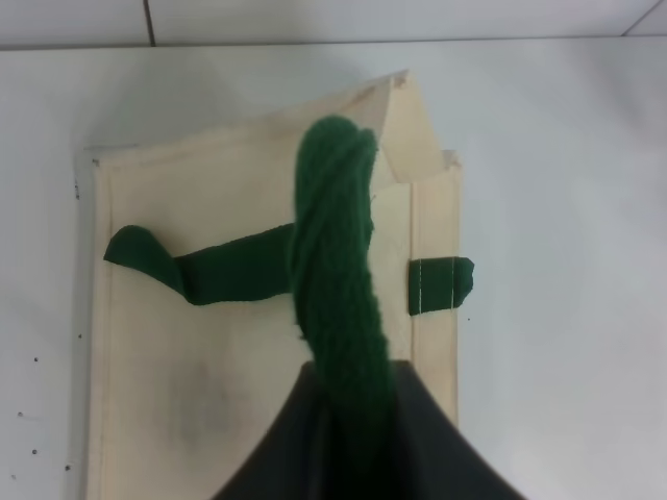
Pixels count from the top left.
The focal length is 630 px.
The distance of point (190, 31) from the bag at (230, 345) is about 21.7 centimetres.
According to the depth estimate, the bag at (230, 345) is 41.7 centimetres from the camera.
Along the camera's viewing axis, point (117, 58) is 44.6 centimetres out.
